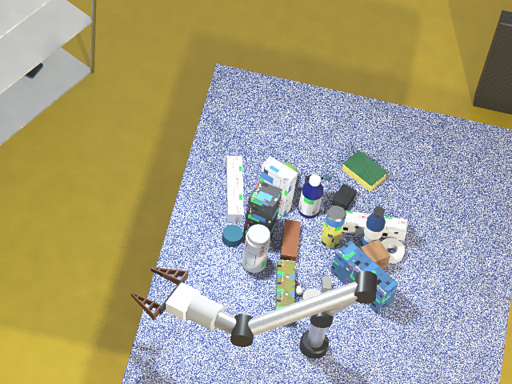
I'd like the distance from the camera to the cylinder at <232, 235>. 4.36 m
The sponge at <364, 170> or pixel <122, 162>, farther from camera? pixel <122, 162>
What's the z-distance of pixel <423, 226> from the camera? 4.47 m
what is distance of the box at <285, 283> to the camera 4.27 m
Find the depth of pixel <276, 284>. 4.29 m
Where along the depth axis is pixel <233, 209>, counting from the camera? 4.39 m
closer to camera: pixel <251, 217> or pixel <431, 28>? pixel <251, 217>
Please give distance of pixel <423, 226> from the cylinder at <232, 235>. 0.54 m
